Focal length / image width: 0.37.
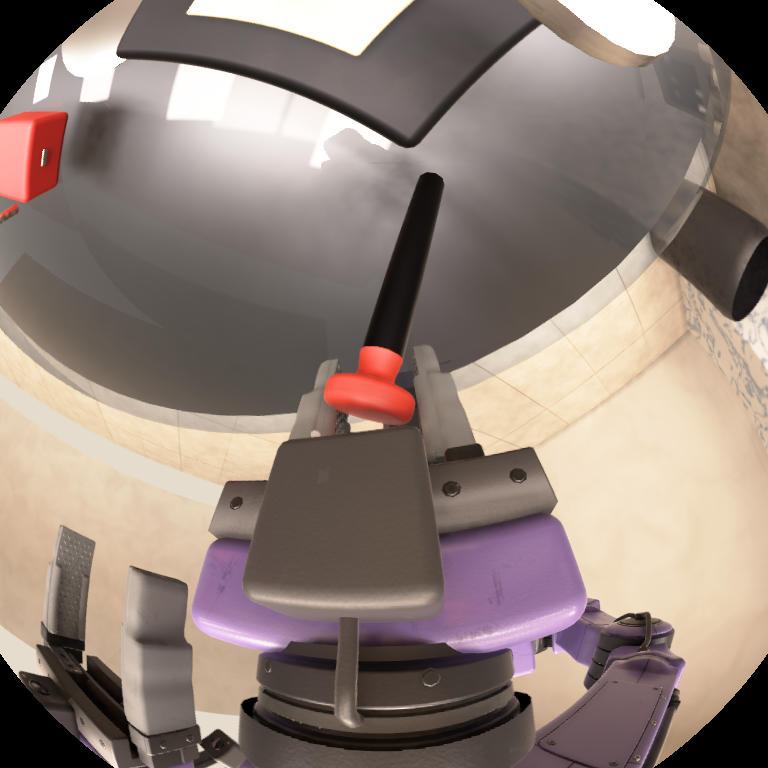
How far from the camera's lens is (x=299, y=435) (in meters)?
0.105

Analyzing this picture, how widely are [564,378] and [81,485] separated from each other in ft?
18.852

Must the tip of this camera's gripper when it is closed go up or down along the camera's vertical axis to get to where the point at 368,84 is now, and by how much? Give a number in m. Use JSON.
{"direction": "up", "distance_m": 0.180}

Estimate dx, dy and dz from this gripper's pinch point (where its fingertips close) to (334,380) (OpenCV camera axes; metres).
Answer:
(-0.015, 0.005, -0.058)

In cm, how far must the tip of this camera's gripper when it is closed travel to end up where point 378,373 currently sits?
5.2

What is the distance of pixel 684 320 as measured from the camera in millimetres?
1140

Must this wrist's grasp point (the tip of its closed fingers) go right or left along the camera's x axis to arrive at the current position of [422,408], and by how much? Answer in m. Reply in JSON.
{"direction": "right", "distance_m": 0.017}

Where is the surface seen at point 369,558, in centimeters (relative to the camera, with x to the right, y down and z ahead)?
(-0.2, 2.5, 3.5)

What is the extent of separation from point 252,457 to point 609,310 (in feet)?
8.949

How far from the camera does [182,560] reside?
2.686 m

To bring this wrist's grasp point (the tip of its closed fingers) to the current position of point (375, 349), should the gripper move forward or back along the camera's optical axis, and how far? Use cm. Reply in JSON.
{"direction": "back", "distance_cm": 5.0}

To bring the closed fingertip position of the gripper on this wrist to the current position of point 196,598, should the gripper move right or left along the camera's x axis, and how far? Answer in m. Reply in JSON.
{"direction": "left", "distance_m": 0.044}

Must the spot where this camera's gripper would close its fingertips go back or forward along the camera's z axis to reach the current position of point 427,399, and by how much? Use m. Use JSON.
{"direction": "back", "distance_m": 0.047}

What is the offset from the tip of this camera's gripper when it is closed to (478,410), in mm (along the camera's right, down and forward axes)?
(612, 177, 1591)

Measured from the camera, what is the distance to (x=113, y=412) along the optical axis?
5.462 ft

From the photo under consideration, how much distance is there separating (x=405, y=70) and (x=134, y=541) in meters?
4.764

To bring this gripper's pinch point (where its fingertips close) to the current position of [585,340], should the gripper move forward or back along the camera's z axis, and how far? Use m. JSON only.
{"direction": "forward", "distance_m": 1.152}

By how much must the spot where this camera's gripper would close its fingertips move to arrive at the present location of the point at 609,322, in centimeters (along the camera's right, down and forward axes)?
(126.6, -33.9, 104.8)

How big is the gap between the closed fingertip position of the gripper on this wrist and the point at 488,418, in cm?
183.2

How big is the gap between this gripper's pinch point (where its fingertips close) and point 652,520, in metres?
2.206
